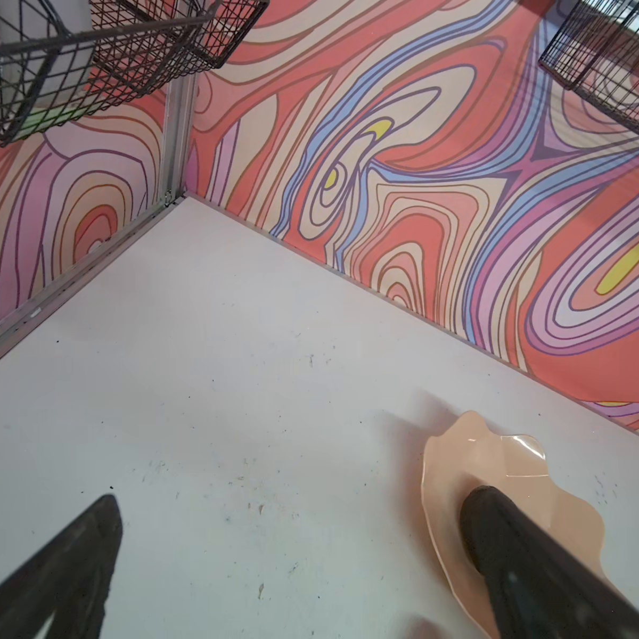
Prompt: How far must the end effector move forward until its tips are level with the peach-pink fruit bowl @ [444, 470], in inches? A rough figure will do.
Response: 10 in.

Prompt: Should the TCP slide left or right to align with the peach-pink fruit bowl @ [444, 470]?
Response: Right.

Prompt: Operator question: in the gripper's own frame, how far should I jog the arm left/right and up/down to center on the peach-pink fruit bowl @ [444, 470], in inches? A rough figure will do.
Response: Right: 8 in / down: 11 in.

